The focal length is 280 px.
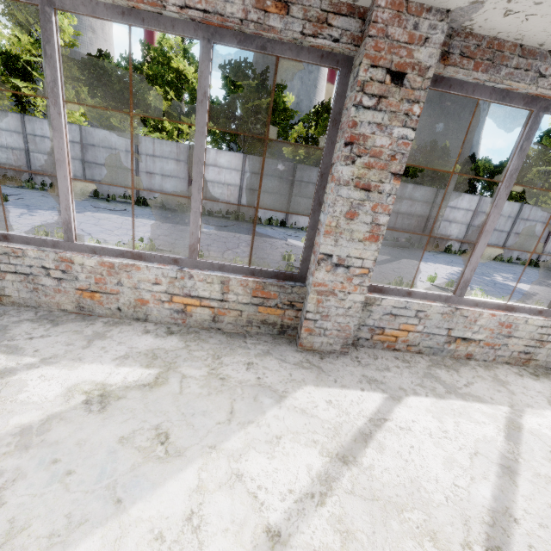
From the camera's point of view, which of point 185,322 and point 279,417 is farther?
point 185,322

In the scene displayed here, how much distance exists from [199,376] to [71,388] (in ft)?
3.22

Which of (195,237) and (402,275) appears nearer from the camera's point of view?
(195,237)

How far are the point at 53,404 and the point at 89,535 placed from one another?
1.01m

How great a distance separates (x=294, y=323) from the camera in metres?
3.26

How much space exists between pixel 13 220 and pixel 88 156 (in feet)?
25.9

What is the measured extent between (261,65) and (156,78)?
6991cm

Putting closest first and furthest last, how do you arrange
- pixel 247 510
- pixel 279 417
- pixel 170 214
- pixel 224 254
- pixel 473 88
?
pixel 247 510 → pixel 279 417 → pixel 473 88 → pixel 224 254 → pixel 170 214

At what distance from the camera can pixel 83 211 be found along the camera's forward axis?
1255cm

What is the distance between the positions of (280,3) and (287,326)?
118 inches

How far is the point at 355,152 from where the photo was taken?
2.44 m

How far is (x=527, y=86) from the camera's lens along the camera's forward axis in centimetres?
248

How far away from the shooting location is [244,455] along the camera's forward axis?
1.90 metres

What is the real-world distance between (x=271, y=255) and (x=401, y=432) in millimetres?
8905

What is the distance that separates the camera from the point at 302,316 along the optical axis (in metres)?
3.12

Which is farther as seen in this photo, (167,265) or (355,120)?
(167,265)

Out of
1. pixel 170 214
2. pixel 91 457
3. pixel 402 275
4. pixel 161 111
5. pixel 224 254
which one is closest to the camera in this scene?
pixel 91 457

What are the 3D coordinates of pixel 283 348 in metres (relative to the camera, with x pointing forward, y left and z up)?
(3.14, -0.09, -0.83)

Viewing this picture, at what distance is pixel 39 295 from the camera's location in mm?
3020

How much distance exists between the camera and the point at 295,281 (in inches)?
126

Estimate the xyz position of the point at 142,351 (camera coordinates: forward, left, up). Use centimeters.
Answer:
(271, 131, -75)

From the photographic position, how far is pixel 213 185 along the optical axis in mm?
16578

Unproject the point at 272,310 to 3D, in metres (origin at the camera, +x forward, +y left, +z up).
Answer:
(3.19, 0.03, -0.40)
